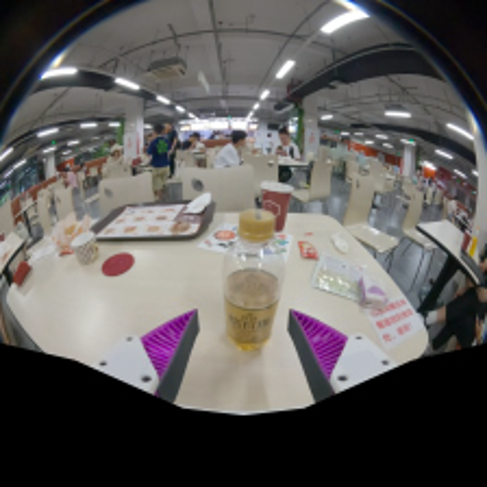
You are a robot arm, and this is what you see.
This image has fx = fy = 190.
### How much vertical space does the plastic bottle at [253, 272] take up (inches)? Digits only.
7.1

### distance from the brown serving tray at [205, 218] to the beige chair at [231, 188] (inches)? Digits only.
16.0

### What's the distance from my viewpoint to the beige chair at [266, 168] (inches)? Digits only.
66.8

